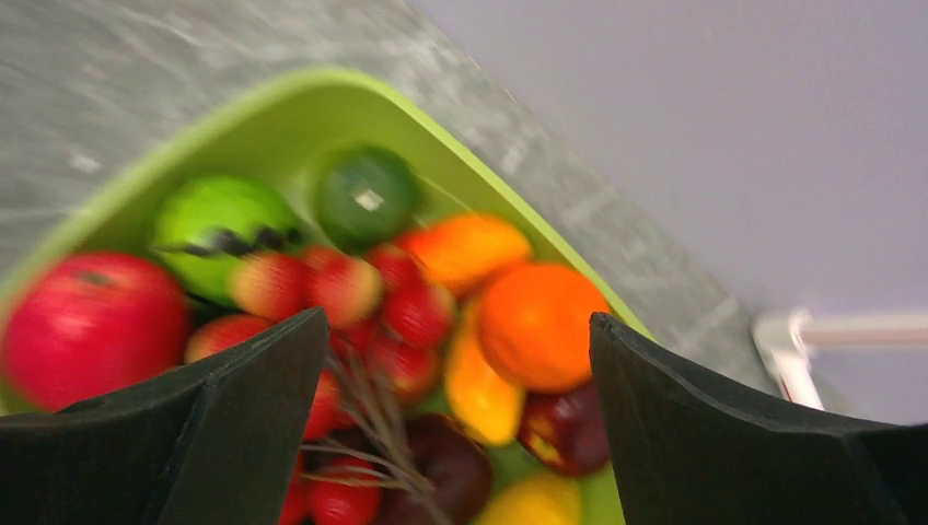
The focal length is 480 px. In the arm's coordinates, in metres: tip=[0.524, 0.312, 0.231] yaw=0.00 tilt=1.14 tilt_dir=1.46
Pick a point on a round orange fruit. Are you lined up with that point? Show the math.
Round orange fruit: at (543, 300)
Going straight down, the gripper lands at: (414, 346)
Gap right in the image ≈ 0.073 m
Gap up in the image ≈ 0.028 m
Image right, in the arm's axes = (cos(yaw), sin(yaw)) = (cos(0.00), sin(0.00)) = (1.000, 0.000)
Image up, in the arm's axes = (-sin(yaw), cos(yaw)) = (0.000, 1.000)
Move = gap right * image right + gap up * image up = 0.073 * (1.000, 0.000) + 0.028 * (0.000, 1.000) = (0.073, 0.028) m
Target = tip + move = (0.524, 0.312) + (0.073, 0.028) = (0.597, 0.340) m
Distance to move = sqrt(0.073^2 + 0.028^2) = 0.078 m
Lined up (within 0.02 m)? 0.078 >= 0.02, so no
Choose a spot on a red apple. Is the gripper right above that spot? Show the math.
Red apple: at (97, 327)
Going straight down, the gripper lands at: (414, 346)
Gap right in the image ≈ -0.147 m
Gap up in the image ≈ 0.004 m
Image right, in the arm's axes = (cos(yaw), sin(yaw)) = (cos(0.00), sin(0.00)) = (1.000, 0.000)
Image up, in the arm's axes = (-sin(yaw), cos(yaw)) = (0.000, 1.000)
Move = gap right * image right + gap up * image up = -0.147 * (1.000, 0.000) + 0.004 * (0.000, 1.000) = (-0.147, 0.004) m
Target = tip + move = (0.524, 0.312) + (-0.147, 0.004) = (0.377, 0.316) m
Distance to move = sqrt((-0.147)^2 + 0.004^2) = 0.147 m
Lined up (within 0.02 m)? 0.147 >= 0.02, so no
